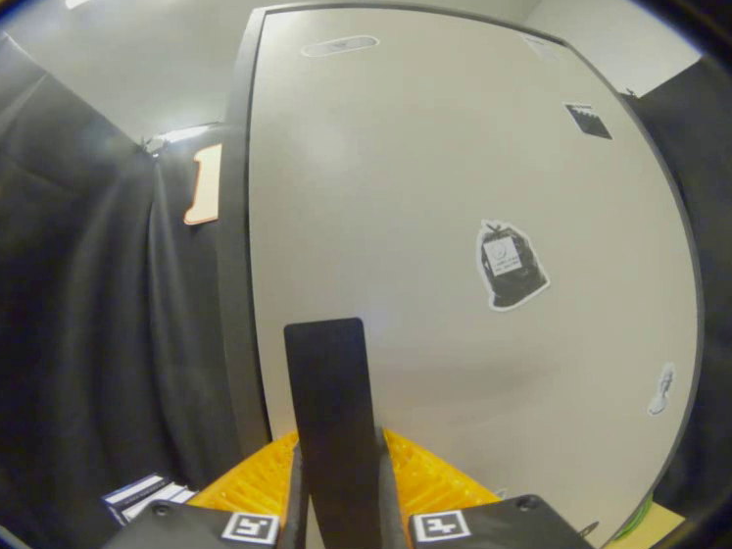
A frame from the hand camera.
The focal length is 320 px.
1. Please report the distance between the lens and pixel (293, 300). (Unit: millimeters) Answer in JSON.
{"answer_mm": 144}
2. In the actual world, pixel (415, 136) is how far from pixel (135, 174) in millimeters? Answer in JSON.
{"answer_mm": 1001}
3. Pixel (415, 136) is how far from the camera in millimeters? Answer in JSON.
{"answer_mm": 163}
